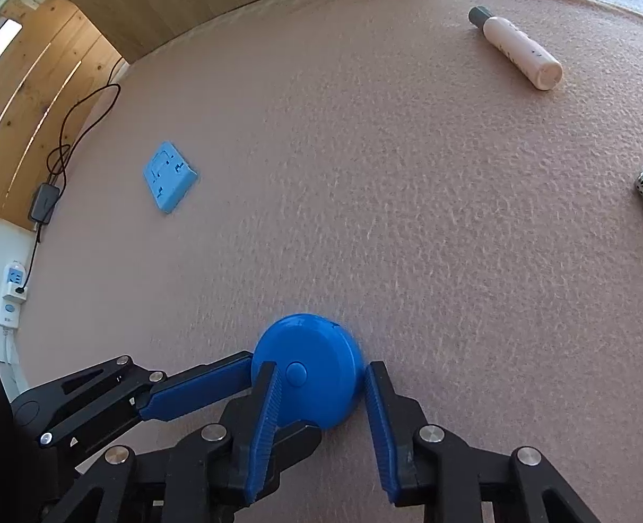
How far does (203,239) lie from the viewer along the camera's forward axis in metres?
0.19

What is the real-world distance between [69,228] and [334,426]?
1.393 ft

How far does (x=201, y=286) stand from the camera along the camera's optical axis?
182mm

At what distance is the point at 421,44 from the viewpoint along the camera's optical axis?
166 mm

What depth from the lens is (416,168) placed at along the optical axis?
0.470ft

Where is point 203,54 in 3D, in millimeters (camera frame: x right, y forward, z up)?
(-131, 299, 236)

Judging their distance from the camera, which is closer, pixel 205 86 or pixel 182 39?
pixel 205 86

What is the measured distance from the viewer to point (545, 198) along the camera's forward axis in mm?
113

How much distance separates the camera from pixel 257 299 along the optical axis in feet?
0.53

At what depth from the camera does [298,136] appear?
183mm

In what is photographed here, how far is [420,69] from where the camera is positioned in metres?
0.16

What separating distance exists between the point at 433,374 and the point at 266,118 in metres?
0.18

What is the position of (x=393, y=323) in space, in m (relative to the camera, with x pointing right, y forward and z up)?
(0.029, 0.128, -0.025)

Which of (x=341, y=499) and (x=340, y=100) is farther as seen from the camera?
(x=340, y=100)

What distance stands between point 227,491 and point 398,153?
0.495 feet

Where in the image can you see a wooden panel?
(28, 104)

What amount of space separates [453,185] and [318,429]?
11.4 cm

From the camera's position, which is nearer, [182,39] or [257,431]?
[257,431]
